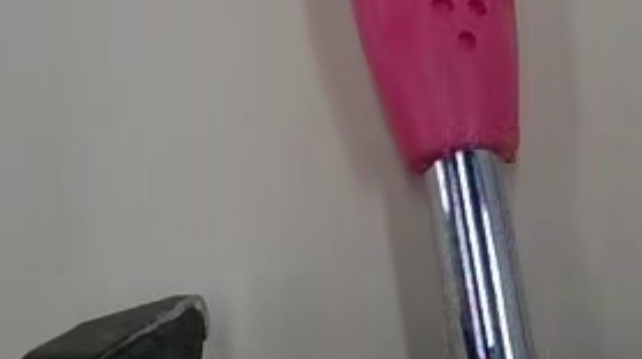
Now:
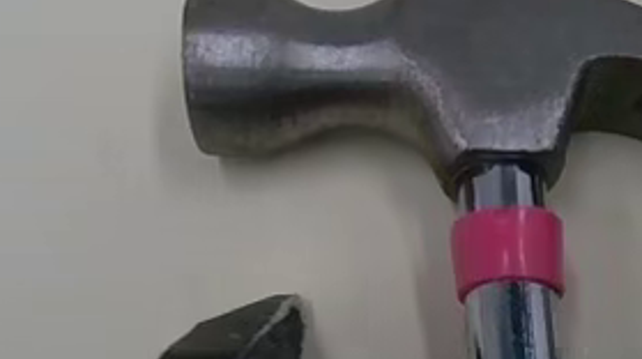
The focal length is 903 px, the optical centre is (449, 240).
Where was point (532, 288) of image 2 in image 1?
moved
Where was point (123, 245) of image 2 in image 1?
out of view
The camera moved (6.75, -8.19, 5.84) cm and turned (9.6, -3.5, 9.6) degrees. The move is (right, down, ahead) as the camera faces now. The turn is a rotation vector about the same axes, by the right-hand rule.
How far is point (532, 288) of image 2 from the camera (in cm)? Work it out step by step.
Same point in image 1: it moved, so can't triangulate
Depth ~ 9.3 cm
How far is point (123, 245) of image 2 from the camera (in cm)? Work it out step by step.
Same point in image 1: out of view, so can't triangulate
Depth ~ 10.6 cm
